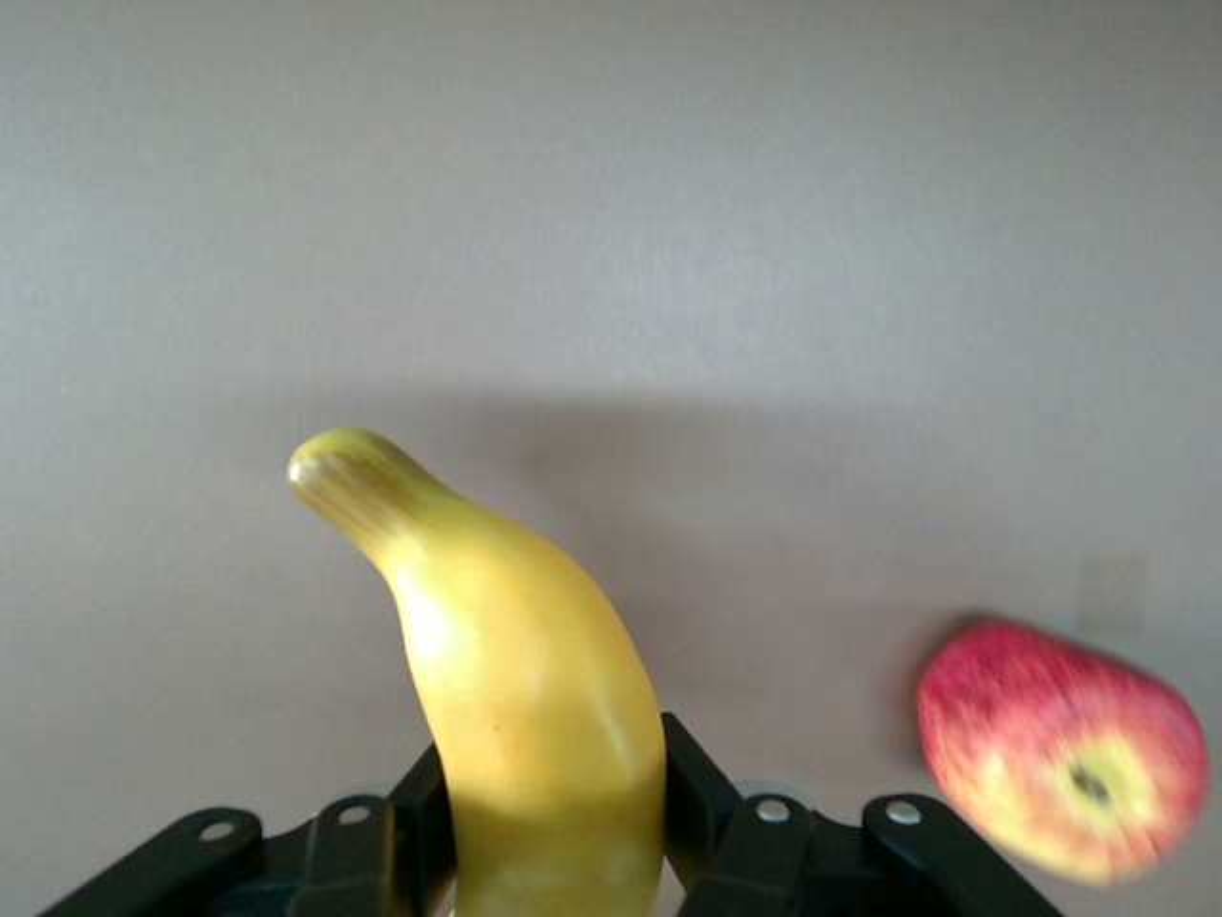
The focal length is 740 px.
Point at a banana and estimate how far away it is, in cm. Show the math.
Position in the image: (527, 673)
Edge pixels: (421, 699), (620, 621)
Size in the image = sqrt((620 - 421)^2 + (699 - 621)^2) = 214 px
Actual size: about 3.6 cm
Depth = focal length * actual size / size in the image = 740 * 3.6 / 214 = 12.4 cm
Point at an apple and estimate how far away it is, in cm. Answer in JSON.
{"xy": [1072, 755], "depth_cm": 20.7}
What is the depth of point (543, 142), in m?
0.235
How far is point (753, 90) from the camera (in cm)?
23.1
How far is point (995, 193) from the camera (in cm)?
23.3
